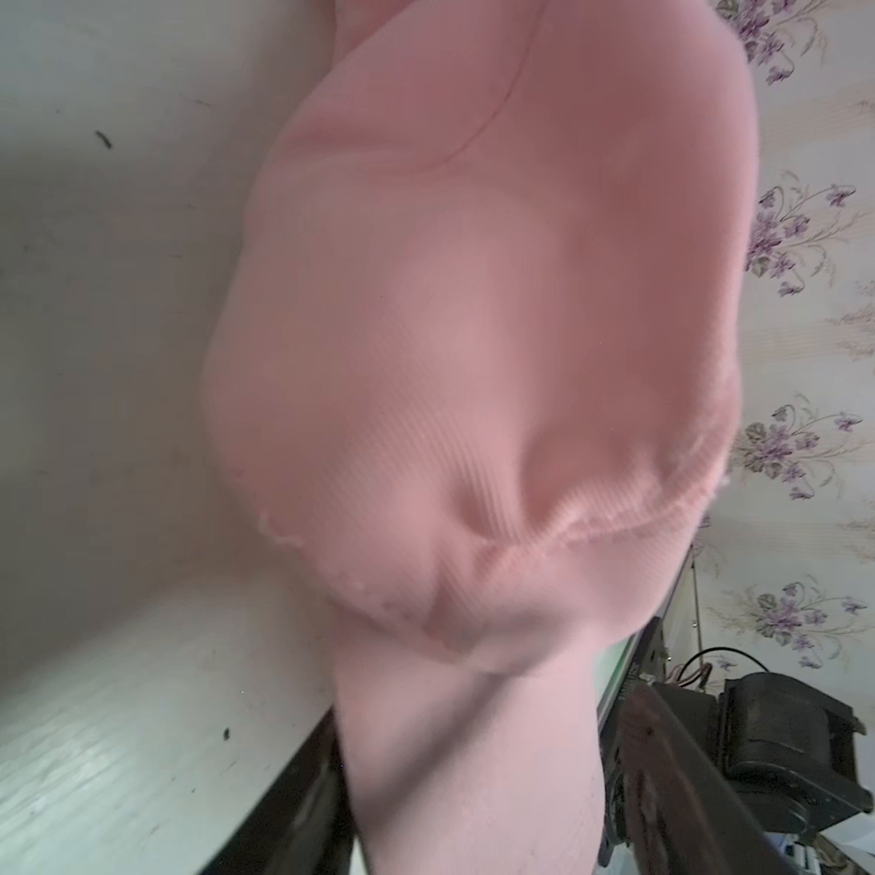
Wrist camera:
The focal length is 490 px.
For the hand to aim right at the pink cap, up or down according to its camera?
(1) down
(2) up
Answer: 2
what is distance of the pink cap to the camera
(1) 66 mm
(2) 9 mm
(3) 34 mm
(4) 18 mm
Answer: 1
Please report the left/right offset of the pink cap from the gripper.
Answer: left by 3 mm
